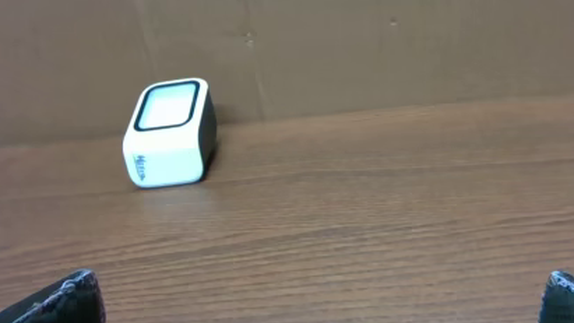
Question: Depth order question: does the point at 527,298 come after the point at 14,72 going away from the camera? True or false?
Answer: false

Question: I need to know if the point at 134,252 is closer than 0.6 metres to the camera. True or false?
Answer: true

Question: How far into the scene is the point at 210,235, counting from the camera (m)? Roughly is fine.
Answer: 0.44 metres

